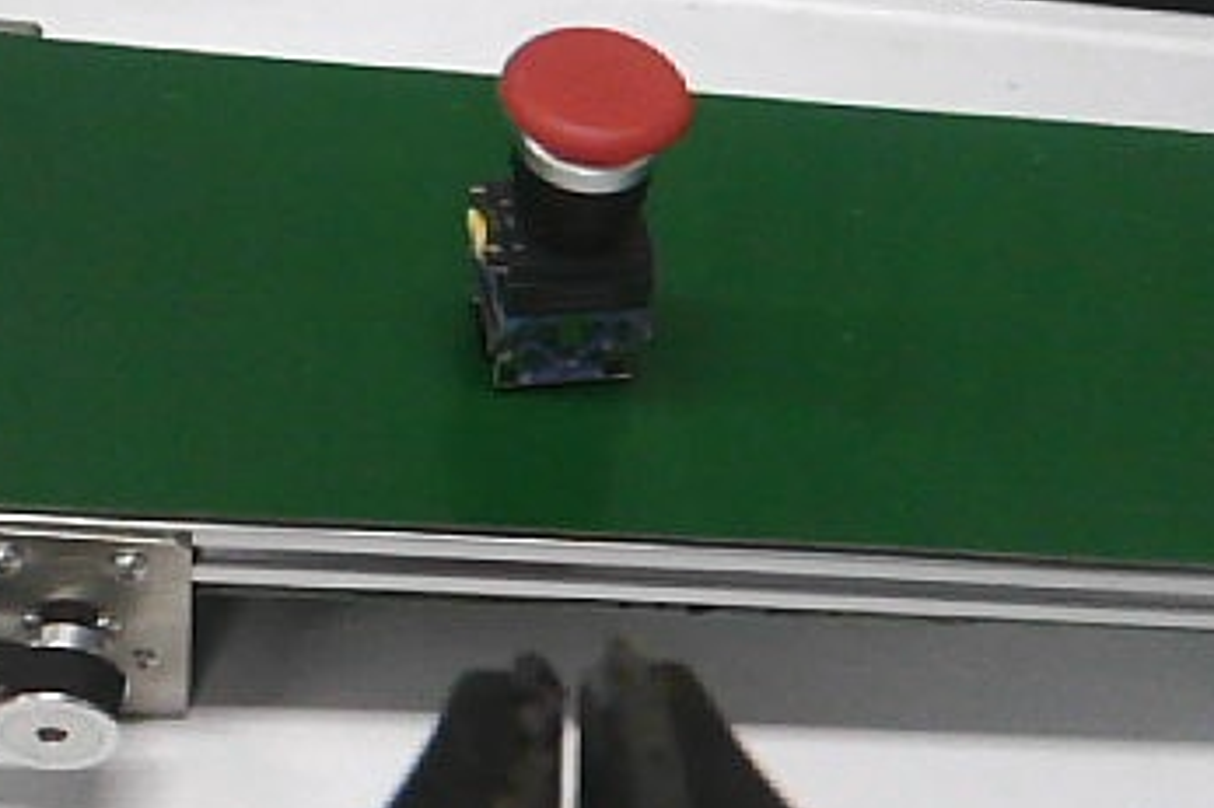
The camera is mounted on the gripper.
| the red button width (real) | 1.4 inches |
| the red button distance to camera | 12.9 inches |
